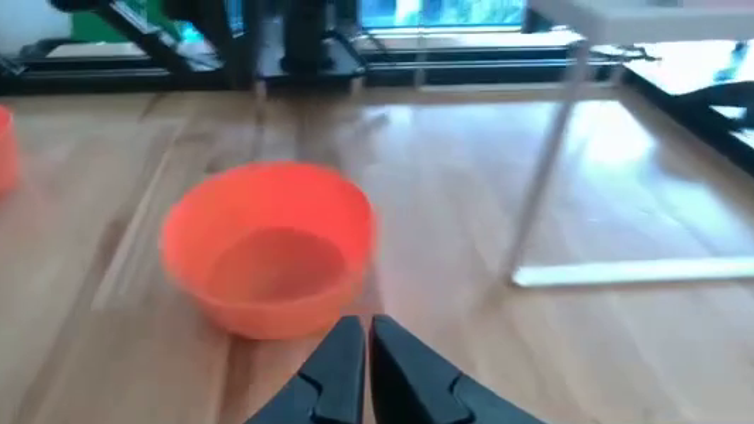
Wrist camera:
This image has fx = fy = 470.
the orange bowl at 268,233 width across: 4.7 in
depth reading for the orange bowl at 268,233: 12.3 in
